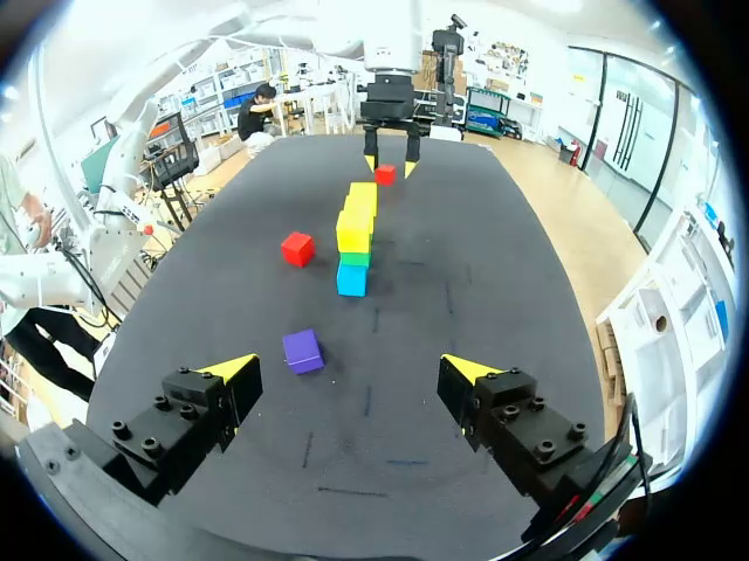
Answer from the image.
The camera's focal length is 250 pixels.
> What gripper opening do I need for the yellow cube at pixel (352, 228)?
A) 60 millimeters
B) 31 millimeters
B)
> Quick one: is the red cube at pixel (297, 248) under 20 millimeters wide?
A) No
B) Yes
A)
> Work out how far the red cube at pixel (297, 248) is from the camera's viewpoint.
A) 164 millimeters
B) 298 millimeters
B)
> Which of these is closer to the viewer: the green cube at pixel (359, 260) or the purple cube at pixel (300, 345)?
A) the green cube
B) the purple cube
B)
